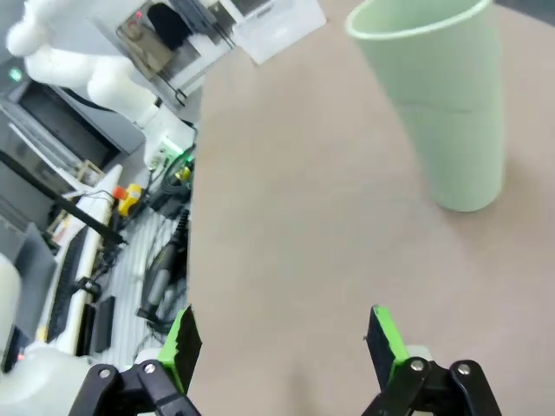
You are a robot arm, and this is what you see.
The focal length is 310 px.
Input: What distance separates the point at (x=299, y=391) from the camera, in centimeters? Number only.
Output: 22
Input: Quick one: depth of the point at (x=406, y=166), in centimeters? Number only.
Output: 28
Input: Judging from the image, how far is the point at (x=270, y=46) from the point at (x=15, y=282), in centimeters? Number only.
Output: 66
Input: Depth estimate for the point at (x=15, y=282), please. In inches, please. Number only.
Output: 10
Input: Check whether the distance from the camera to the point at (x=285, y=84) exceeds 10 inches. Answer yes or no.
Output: Yes
